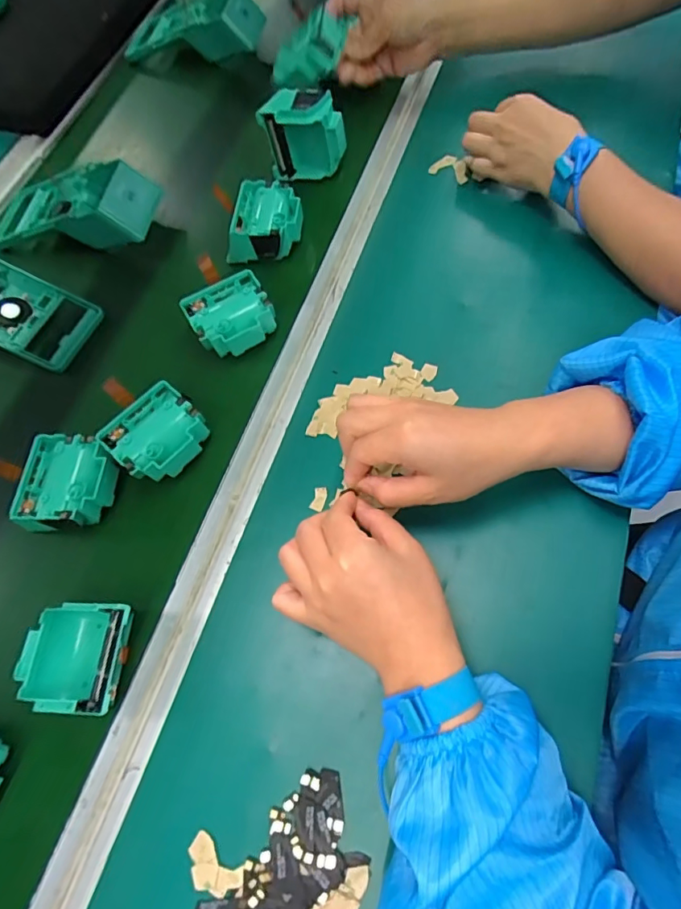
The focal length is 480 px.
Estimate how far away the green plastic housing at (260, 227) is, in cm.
49.7
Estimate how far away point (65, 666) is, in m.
0.33
